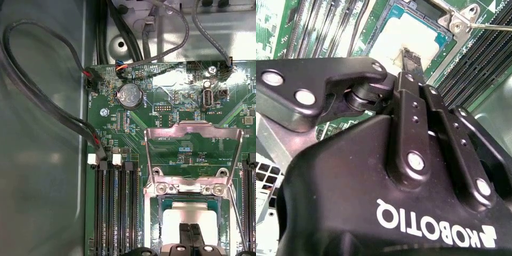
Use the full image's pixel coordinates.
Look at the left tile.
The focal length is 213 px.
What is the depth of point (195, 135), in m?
0.18
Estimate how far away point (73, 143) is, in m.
0.17
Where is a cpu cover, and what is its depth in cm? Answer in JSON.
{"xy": [193, 127], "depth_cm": 13.0}
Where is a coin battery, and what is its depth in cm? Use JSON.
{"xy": [129, 96], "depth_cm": 18.1}
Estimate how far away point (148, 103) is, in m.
0.19
